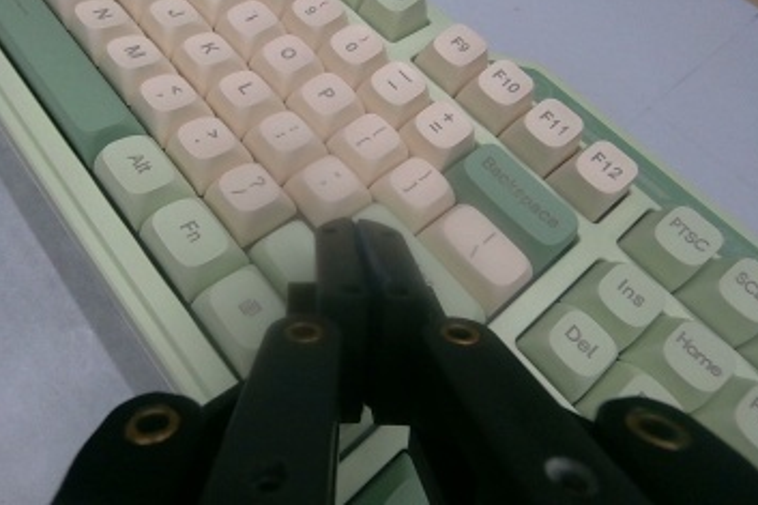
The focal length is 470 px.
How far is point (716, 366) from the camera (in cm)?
10.7
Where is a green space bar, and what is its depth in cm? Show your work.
Location: (86, 108)
Edge pixels: (27, 80), (76, 44)
Span in pixels = sqrt((76 - 27)^2 + (80 - 44)^2) = 61 px
Real span ≈ 1.7 cm
Distance from the camera = focal length * real span / span in pixels = 470 * 1.7 / 61 = 13.1 cm
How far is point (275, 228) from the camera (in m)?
0.115
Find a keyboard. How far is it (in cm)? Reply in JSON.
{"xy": [222, 117], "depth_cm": 13.2}
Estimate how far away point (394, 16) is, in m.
0.152
